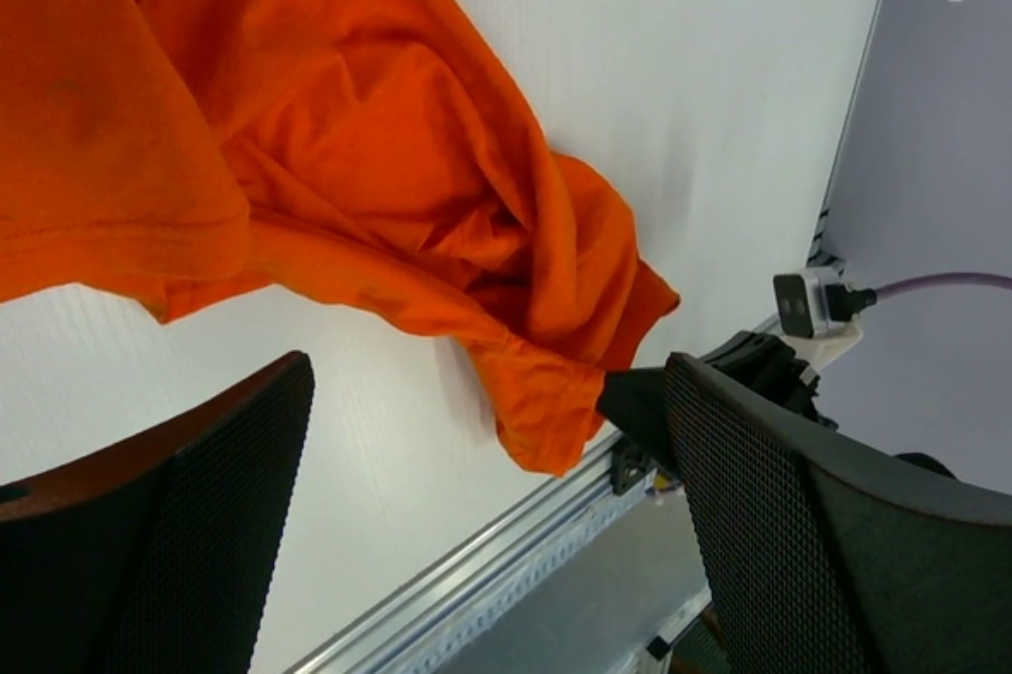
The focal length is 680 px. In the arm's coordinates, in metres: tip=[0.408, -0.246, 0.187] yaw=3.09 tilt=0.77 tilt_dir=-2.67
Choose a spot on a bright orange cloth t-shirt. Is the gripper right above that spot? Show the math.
Bright orange cloth t-shirt: at (222, 96)
Where the gripper would land: (207, 160)
Offset right in the picture ~ 0.002 m
Offset up in the picture ~ 0.029 m
Picture right, in the arm's axes = (cos(yaw), sin(yaw)) = (cos(3.09), sin(3.09)) = (-0.999, 0.052)
Picture up, in the arm's axes = (-sin(yaw), cos(yaw)) = (-0.052, -0.999)
Move = offset right * picture right + offset up * picture up = 0.002 * (-0.999, 0.052) + 0.029 * (-0.052, -0.999) = (-0.004, -0.029) m
New position = tip + move = (0.408, -0.246) + (-0.004, -0.029) = (0.404, -0.275) m
Length of the move = sqrt((-0.004)**2 + (-0.029)**2) = 0.029 m
Lined up (within 0.02 m)? 0.029 >= 0.02, so no
